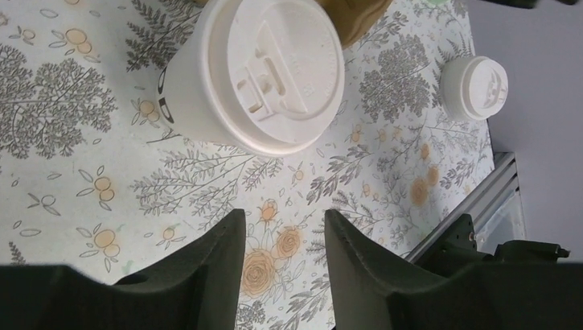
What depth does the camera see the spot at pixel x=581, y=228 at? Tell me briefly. 24.7 inches or so.
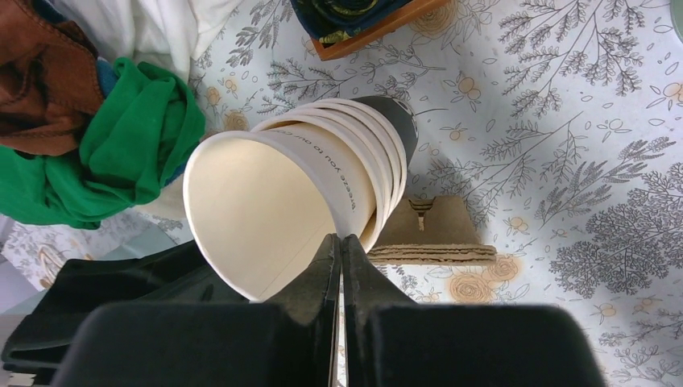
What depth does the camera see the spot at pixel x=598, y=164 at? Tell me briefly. 10.8 inches or so.
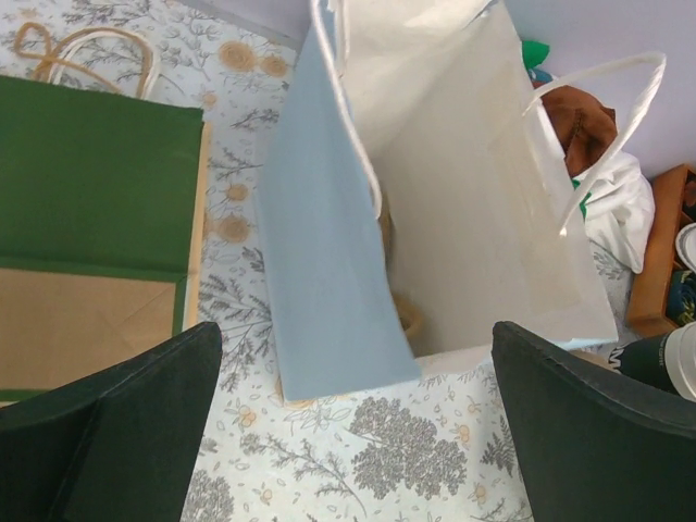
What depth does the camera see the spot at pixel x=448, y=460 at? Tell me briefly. 17.9 inches or so.
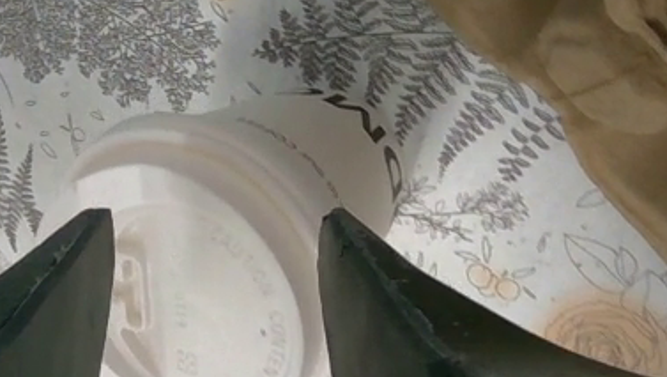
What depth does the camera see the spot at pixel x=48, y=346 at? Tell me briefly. 3.6 inches or so.
